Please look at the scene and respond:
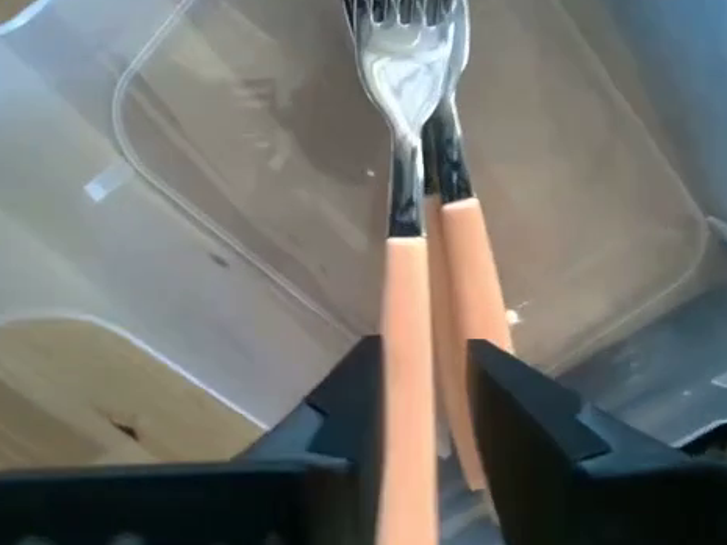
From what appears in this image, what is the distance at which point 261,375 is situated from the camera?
0.20 metres

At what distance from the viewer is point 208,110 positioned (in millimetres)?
152

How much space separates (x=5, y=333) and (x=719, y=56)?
254 mm

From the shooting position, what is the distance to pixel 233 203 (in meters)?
0.17

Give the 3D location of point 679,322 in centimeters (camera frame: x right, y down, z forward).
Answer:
(12.4, 2.0, 19.2)

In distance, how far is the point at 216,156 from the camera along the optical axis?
0.522 feet

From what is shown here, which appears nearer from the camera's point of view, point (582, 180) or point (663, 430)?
point (582, 180)

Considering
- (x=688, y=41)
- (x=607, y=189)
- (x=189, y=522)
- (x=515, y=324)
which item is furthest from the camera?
(x=515, y=324)

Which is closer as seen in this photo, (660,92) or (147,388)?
(660,92)

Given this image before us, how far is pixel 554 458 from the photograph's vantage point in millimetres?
62

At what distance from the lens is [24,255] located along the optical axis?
0.567 feet

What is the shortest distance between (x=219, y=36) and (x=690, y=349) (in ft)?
0.67

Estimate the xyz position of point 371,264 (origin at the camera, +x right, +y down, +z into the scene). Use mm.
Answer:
(3, -3, 178)

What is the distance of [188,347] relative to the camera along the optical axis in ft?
0.63

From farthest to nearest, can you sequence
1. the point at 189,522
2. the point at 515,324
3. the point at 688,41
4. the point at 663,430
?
the point at 663,430 > the point at 515,324 > the point at 688,41 > the point at 189,522

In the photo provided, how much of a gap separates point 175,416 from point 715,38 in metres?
0.23

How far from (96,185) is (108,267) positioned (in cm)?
2.9

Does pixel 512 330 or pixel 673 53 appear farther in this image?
pixel 512 330

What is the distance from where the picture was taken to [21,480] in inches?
1.37

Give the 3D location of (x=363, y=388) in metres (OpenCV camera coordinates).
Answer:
(0.000, 0.018, 0.078)

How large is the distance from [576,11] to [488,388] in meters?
0.12

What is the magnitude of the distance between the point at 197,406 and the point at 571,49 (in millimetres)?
184

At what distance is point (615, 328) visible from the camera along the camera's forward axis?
7.59 inches
